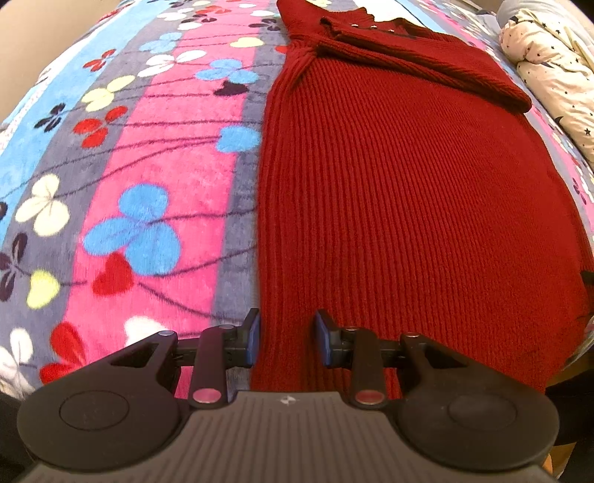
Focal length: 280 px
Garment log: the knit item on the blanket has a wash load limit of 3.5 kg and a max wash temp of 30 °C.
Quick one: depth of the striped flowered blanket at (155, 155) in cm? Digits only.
20
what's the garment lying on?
It's lying on a fuzzy striped blanket with a flower and leaf pattern.
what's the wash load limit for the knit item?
3.5 kg
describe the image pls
A ribbed red knit garment is laid out on a colourful floral striped blanket, with a black two-fingered gripper in the foreground and some pale patterned fabric at the top right.
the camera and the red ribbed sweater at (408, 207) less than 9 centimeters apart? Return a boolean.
False
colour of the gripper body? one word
Black
